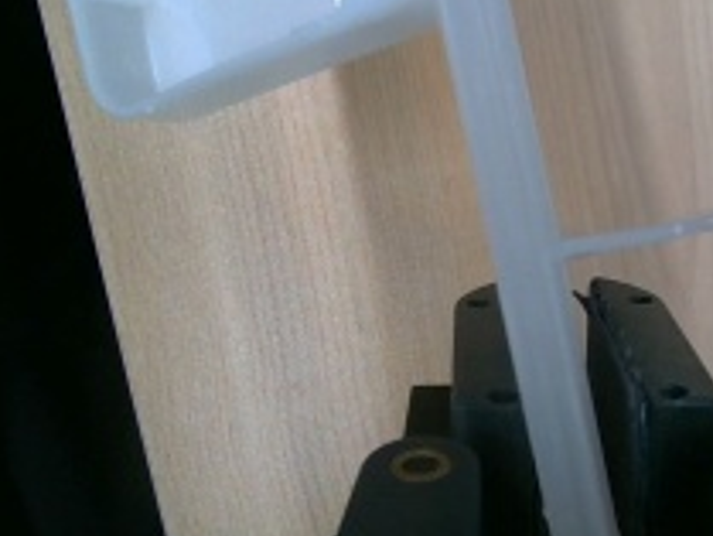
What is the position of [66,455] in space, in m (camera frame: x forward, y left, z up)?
(0.198, 0.070, -0.047)

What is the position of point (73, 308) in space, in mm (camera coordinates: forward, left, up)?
(193, 67, -10)

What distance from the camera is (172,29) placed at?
0.310ft

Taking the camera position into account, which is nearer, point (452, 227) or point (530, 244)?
point (530, 244)

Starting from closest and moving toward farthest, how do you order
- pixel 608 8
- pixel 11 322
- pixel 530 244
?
pixel 530 244 → pixel 608 8 → pixel 11 322

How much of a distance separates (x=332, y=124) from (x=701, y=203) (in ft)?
0.260

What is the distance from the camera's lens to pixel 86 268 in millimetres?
194

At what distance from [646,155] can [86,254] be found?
13.4 cm

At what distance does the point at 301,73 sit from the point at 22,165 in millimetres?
123

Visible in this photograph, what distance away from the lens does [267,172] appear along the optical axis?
0.162m

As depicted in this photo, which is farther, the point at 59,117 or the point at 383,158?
the point at 59,117

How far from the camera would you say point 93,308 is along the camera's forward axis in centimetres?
19.4

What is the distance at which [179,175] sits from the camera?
0.165 meters

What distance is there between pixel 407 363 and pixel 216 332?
41 millimetres

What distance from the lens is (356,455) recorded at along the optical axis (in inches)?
6.33

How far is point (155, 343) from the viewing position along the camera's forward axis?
16.7cm

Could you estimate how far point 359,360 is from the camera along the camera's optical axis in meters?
0.160

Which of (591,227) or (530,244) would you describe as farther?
(591,227)

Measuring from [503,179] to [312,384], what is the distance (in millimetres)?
118

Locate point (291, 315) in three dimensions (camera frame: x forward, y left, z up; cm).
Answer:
(16.2, 1.3, -1.0)

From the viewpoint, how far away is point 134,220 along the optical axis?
0.167m

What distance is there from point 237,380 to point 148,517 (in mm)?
67

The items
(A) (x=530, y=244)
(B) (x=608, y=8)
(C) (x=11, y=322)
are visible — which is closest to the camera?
(A) (x=530, y=244)
